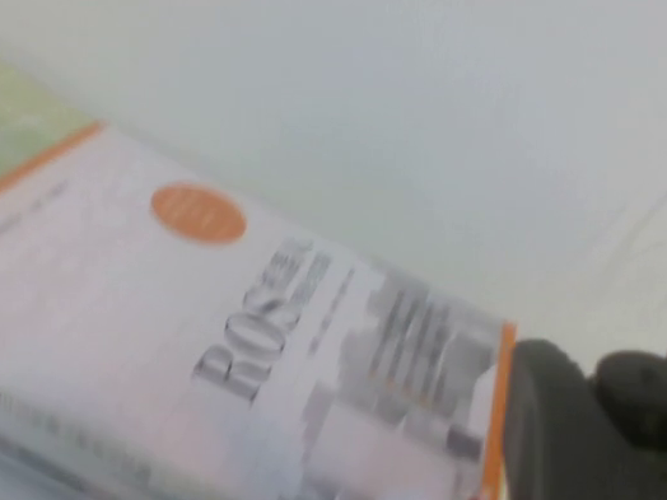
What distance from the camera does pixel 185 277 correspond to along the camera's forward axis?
0.35m

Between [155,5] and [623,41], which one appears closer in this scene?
[623,41]

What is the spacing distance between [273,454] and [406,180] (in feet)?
0.84

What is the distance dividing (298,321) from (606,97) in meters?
0.23

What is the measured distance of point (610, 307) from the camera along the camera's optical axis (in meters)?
0.50

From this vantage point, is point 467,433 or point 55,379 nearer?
point 55,379

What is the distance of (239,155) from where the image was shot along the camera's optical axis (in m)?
0.54

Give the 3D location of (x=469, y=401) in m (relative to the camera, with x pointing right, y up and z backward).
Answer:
(0.063, -0.070, -0.358)

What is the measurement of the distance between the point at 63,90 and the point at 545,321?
1.277 feet

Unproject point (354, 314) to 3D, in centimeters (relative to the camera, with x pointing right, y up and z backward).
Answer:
(1.0, -3.2, -37.9)

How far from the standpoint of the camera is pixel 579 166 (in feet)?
1.52

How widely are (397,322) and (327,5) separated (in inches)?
8.15

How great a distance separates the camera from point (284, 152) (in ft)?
1.72

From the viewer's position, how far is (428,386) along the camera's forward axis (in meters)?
0.36

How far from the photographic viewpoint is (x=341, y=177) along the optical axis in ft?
1.70

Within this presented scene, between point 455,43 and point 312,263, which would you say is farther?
point 455,43

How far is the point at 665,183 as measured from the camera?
1.495ft

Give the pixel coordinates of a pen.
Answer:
(642, 395)
